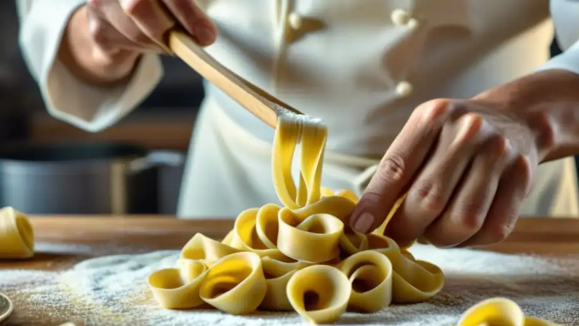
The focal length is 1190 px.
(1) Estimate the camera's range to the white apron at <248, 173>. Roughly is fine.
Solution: 43 in.
